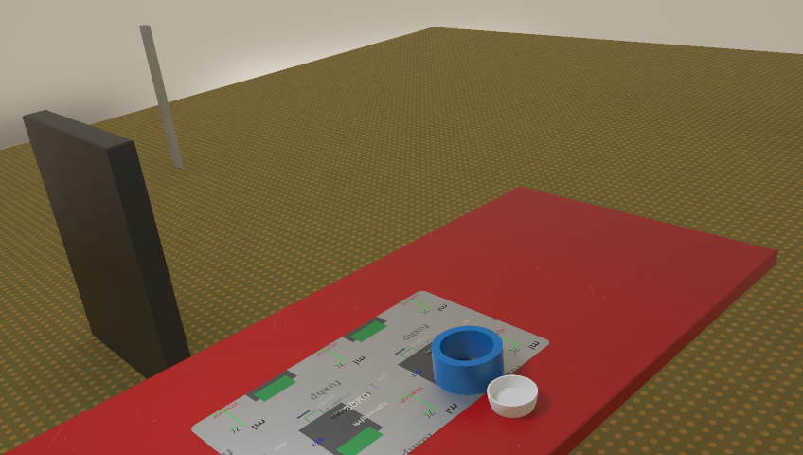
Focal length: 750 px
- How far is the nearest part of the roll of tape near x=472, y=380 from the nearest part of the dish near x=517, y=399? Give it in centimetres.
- approx. 0.8 centimetres
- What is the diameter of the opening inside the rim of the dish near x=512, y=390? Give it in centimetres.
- approx. 6.2 centimetres
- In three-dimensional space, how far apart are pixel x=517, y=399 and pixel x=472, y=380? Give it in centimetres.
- approx. 6.4 centimetres
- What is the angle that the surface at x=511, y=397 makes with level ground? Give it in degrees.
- approx. 0°
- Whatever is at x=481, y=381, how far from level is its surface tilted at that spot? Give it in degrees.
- approx. 90°
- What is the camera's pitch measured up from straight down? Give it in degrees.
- approx. 66°
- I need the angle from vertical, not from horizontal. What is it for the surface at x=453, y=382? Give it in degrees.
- approx. 0°
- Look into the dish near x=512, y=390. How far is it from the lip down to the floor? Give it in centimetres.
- approx. 1.7 centimetres
